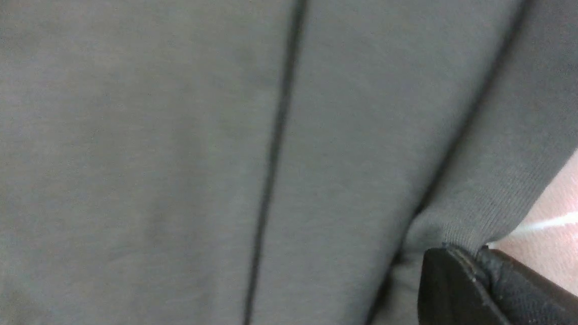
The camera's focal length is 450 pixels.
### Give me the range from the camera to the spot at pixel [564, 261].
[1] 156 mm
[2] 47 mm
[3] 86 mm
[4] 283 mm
[1] 156 mm

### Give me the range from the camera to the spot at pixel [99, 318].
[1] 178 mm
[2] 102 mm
[1] 178 mm

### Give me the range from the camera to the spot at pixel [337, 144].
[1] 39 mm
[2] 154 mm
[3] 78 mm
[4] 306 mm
[2] 154 mm

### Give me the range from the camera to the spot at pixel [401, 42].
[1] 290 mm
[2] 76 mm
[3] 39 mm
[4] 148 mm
[4] 148 mm

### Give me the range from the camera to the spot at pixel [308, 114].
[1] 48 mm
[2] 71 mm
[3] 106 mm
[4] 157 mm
[4] 157 mm

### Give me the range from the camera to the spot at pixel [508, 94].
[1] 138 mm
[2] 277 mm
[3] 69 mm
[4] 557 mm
[1] 138 mm

